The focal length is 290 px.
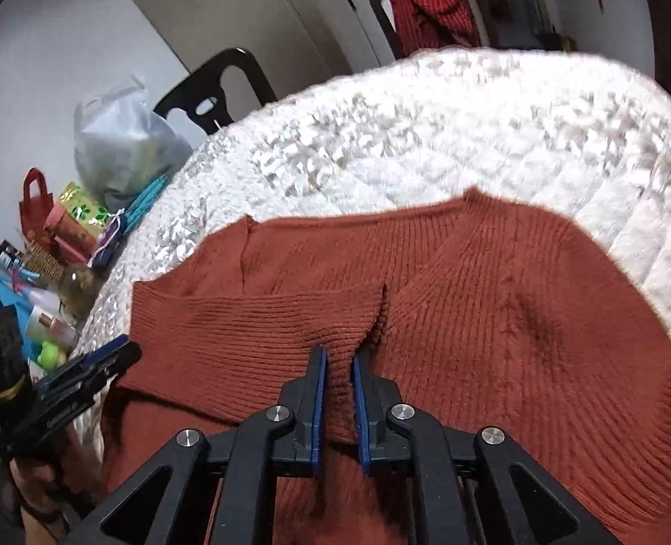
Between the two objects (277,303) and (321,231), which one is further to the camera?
(321,231)

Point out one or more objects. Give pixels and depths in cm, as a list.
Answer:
- sweater [552, 344]: 9.3 cm
- plastic bag [121, 150]: 58.2 cm

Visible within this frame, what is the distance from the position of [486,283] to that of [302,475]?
0.11 metres

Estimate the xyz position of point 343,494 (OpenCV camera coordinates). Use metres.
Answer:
(0.003, 0.095, 0.098)

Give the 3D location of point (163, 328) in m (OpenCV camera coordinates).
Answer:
(-0.151, 0.047, 0.220)

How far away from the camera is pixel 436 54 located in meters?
0.34

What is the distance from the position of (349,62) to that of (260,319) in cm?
99.0

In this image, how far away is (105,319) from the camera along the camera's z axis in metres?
0.33

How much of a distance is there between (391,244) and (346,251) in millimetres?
29

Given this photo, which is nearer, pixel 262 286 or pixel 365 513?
pixel 365 513

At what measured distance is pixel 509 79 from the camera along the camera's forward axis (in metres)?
0.24

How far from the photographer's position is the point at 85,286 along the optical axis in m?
0.42

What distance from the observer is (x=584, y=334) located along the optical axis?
0.09 metres

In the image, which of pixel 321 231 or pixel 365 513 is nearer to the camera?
pixel 365 513

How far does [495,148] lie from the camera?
0.608ft

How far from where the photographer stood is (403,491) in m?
0.09

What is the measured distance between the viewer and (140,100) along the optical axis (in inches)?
23.05

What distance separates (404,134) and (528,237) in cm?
16.5
